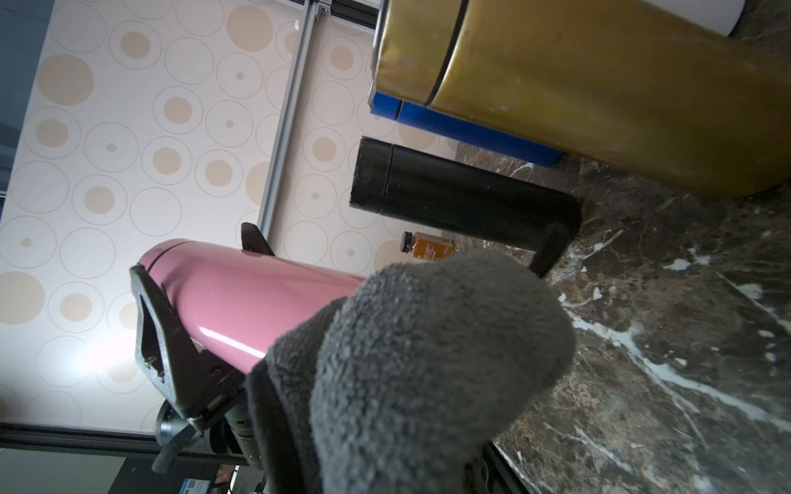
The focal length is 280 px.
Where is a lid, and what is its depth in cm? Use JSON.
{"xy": [372, 170], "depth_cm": 23.7}
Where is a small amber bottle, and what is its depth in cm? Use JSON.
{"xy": [429, 248], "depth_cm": 56.4}
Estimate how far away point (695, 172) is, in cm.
14.5
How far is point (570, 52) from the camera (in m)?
0.11
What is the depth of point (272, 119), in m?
0.67
